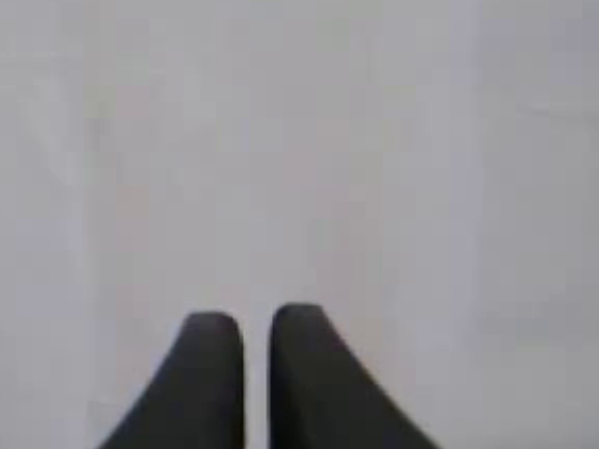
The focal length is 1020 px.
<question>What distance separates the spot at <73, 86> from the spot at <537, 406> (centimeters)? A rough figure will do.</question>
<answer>39 cm</answer>
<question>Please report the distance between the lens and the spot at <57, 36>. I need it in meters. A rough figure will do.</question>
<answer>0.69 m</answer>
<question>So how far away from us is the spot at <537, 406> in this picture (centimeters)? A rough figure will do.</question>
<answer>75 cm</answer>
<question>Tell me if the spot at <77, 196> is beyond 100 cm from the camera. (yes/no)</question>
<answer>no</answer>
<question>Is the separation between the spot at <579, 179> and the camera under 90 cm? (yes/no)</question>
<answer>yes</answer>
